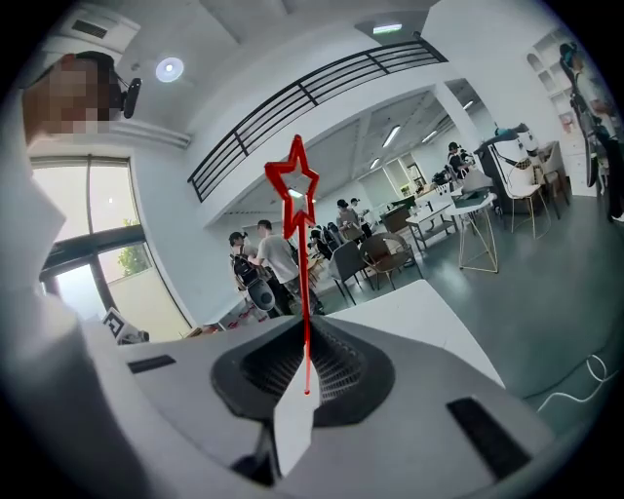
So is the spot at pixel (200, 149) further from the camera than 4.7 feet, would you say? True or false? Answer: true
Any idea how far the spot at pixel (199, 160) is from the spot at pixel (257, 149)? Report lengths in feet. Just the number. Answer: 6.5
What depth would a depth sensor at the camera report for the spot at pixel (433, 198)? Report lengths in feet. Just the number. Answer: 11.7
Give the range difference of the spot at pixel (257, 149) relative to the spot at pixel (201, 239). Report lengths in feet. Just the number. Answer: -1.8
